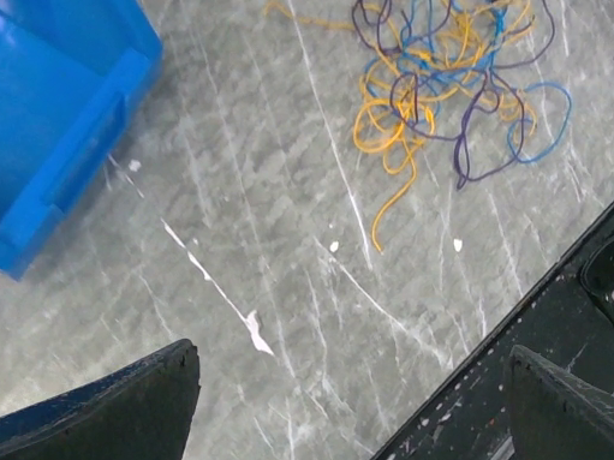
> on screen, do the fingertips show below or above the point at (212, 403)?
The fingertips appear above the point at (212, 403) in the image.
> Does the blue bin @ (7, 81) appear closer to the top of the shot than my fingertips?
Yes.
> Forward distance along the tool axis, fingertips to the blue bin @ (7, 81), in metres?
0.210 metres forward.
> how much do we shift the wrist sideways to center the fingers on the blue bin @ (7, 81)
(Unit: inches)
Maybe 8.5 inches left.
